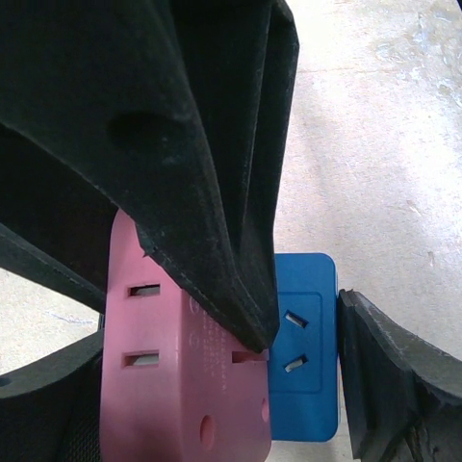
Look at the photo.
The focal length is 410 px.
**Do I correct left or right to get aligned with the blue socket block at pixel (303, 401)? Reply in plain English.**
The blue socket block at pixel (303, 401)? right.

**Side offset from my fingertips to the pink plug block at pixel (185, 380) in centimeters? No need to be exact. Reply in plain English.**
1 centimetre to the left, approximately.

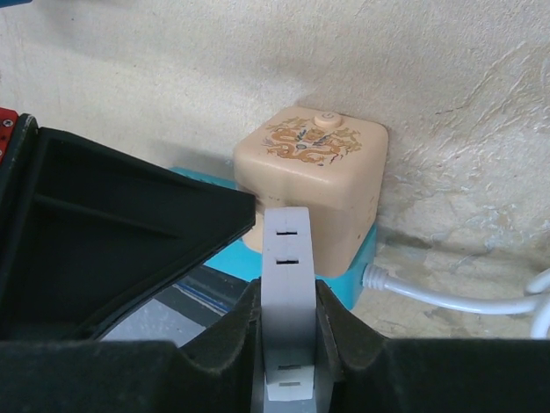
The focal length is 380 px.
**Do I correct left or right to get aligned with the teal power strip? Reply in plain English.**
The teal power strip? left.

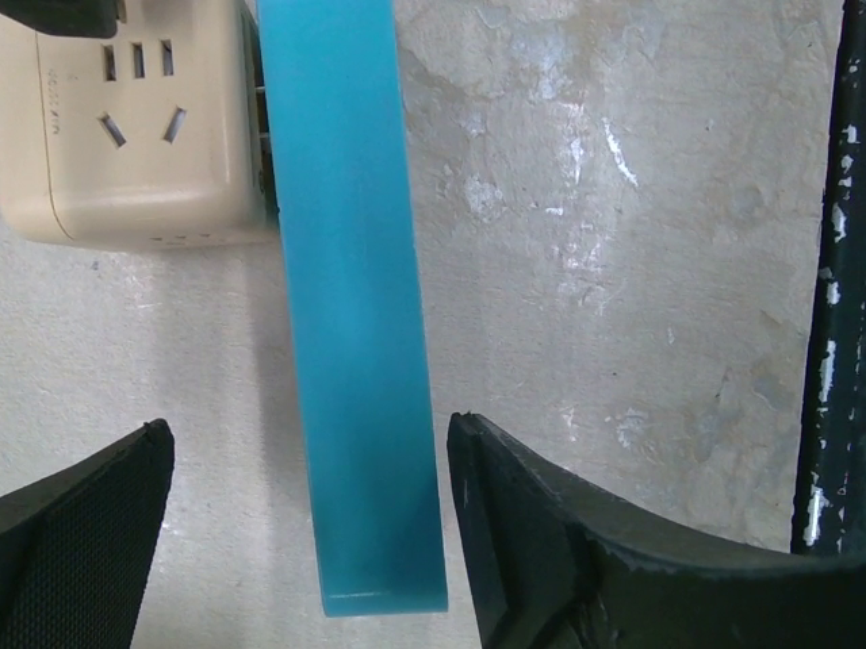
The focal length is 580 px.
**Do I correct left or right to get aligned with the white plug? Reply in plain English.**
The white plug? left.

